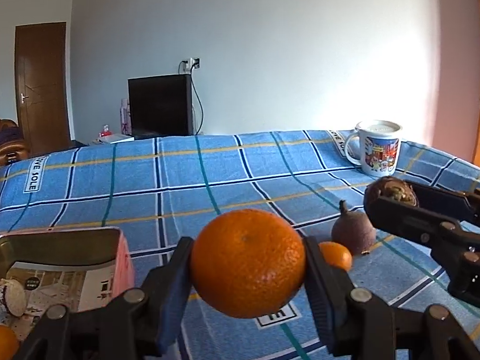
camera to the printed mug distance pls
Approximately 45.9 centimeters.
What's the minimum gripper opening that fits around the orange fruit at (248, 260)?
Approximately 4.4 centimeters.
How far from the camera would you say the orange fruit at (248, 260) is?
Approximately 9.3 centimeters.
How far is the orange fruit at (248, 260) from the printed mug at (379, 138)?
Approximately 45.2 centimeters.
